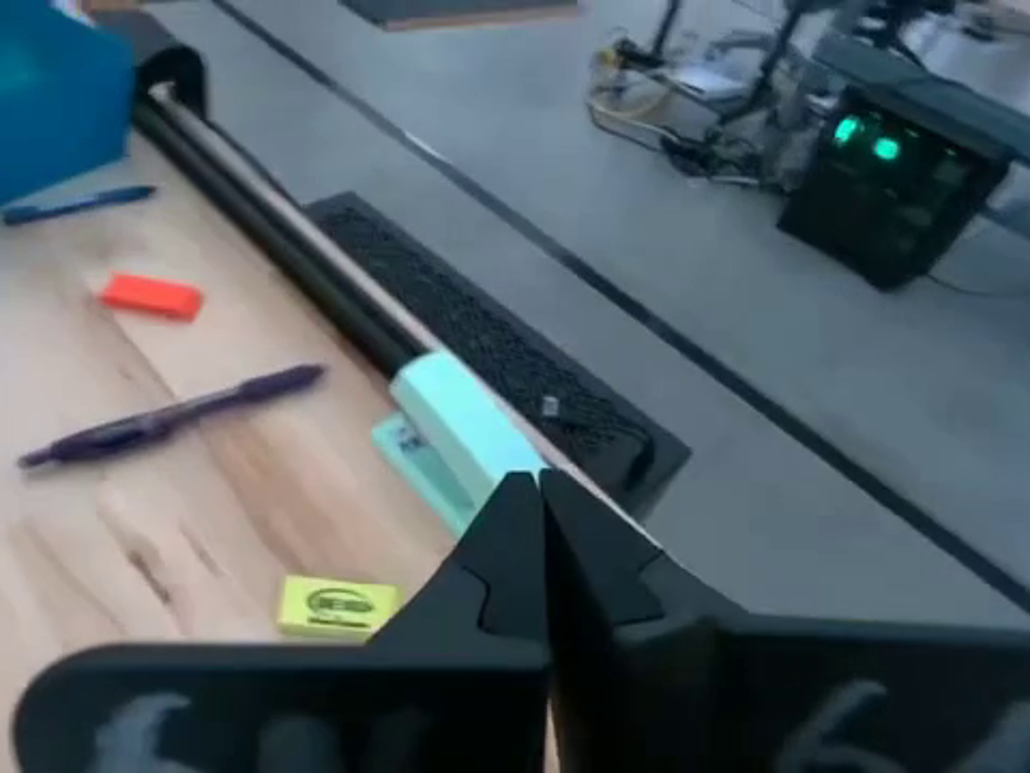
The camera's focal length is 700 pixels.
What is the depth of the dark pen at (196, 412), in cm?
30.7
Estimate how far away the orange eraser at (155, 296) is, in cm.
35.8
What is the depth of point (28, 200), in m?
0.409
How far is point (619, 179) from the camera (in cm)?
250.2
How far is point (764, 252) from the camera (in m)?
2.354
